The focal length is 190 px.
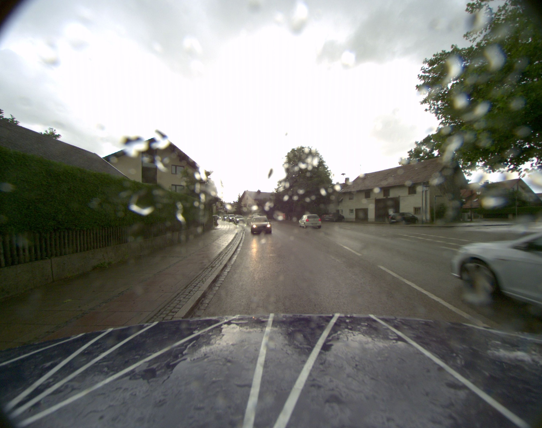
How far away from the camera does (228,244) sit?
407 inches

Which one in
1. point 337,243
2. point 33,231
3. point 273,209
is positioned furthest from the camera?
point 273,209

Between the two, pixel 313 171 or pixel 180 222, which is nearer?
pixel 180 222

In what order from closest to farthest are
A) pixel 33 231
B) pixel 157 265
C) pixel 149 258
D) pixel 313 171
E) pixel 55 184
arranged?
pixel 33 231, pixel 55 184, pixel 157 265, pixel 149 258, pixel 313 171

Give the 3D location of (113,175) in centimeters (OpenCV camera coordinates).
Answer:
(-797, -193, 992)

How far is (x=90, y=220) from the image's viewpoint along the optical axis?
16.2 ft

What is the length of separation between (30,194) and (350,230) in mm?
17651

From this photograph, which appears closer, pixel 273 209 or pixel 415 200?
pixel 415 200

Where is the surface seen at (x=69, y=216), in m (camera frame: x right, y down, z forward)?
(-4.55, 0.06, 4.40)

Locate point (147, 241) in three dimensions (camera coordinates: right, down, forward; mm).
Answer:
(-4775, 1063, 7530)

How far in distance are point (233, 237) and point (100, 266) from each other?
8.82 meters

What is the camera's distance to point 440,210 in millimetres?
25055

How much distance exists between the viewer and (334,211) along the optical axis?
1478 inches

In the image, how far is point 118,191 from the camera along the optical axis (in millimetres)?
5966

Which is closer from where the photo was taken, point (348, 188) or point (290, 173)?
point (348, 188)

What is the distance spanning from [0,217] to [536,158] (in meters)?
17.0

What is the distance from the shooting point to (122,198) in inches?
241

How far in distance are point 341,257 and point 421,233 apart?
10383mm

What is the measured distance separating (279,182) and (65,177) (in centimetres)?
3789

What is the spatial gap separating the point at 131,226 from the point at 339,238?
10950 millimetres

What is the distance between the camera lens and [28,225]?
12.0 feet

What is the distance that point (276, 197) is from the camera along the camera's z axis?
40.0 meters

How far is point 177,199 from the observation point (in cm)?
1051
